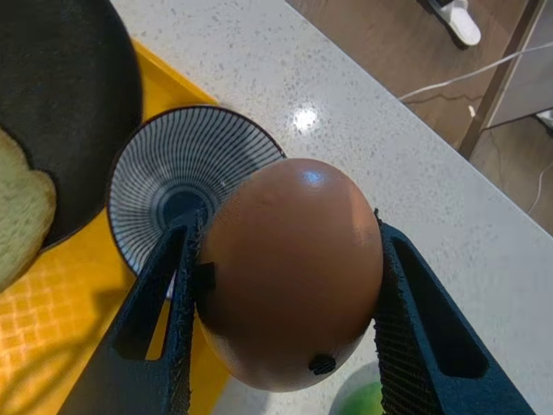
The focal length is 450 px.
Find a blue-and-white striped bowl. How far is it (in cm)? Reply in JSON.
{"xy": [191, 155], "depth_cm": 26.4}
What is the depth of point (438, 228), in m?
0.385
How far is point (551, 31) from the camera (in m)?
1.382
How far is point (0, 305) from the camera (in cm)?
27.3
